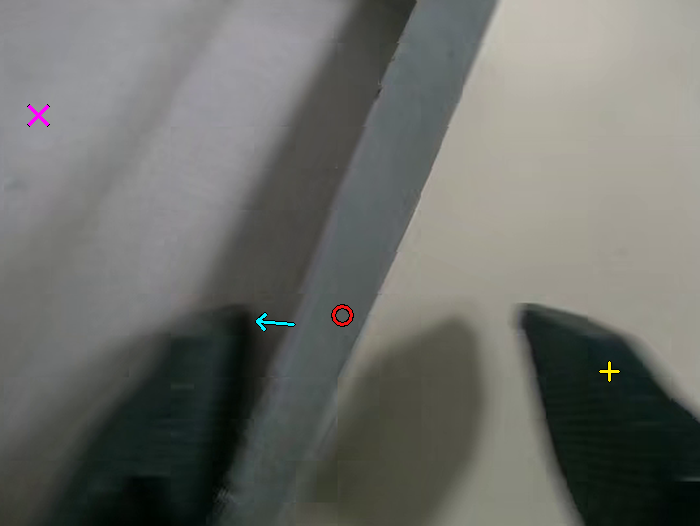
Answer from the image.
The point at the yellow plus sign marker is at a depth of 7.5 centimeters.
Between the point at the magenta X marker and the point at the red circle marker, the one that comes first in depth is the point at the red circle marker.
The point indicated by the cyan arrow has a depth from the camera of 10.3 centimeters.
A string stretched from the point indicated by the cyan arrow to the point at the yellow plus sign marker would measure 6.3 centimeters.
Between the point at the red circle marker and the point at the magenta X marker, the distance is 8.8 centimeters.
